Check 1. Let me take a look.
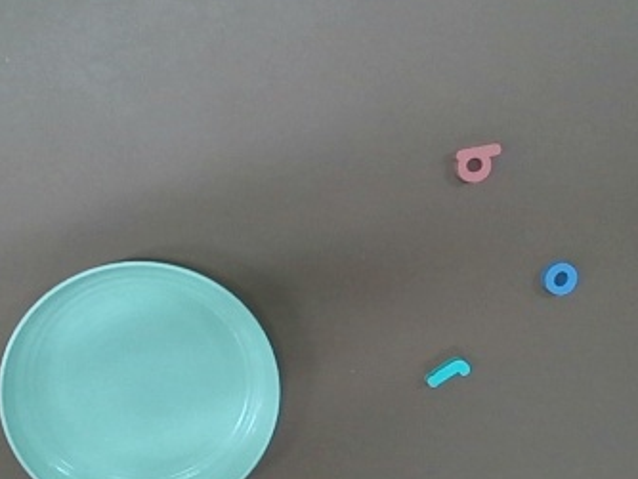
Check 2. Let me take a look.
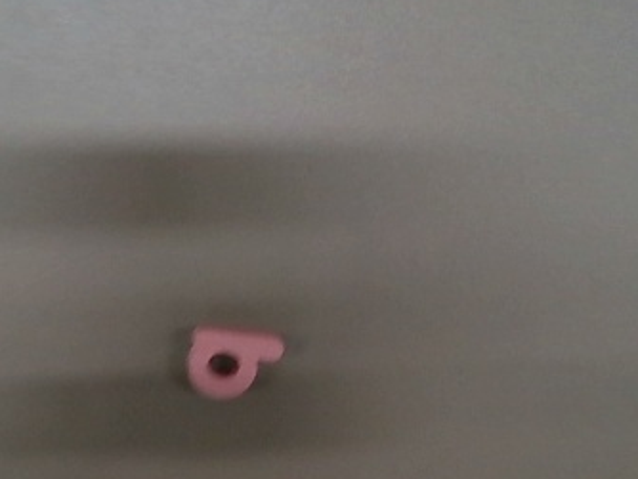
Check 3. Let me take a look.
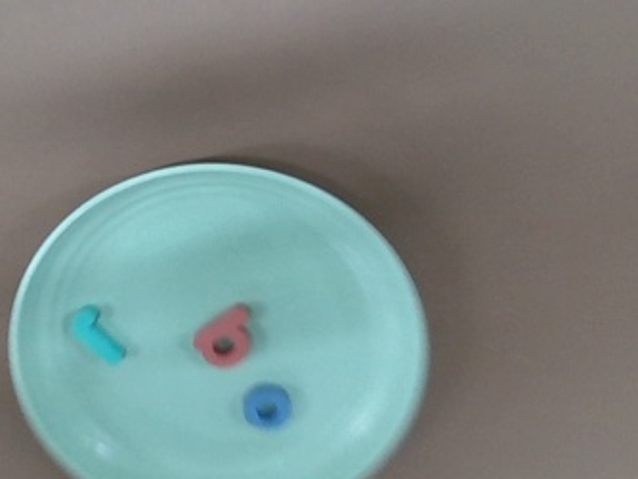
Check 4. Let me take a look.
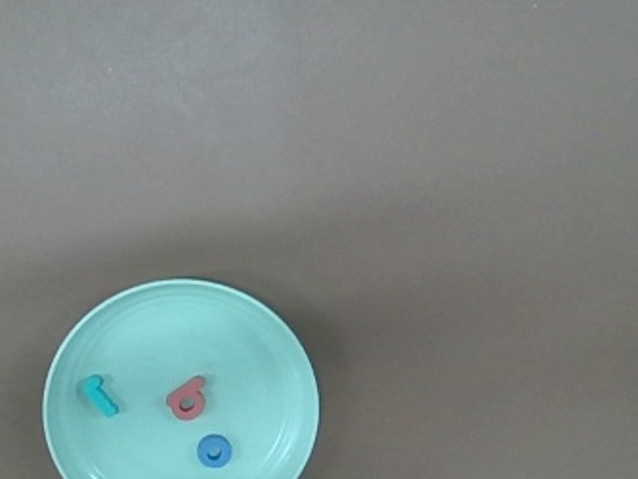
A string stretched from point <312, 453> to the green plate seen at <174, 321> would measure 5.9 in.
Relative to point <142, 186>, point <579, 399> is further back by 3.4 in.
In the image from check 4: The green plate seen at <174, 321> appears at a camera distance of 20.8 in.
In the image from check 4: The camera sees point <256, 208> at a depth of 21.0 in.
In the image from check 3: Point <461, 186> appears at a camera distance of 14.0 in.
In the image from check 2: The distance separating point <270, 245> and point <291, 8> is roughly 3.2 in.
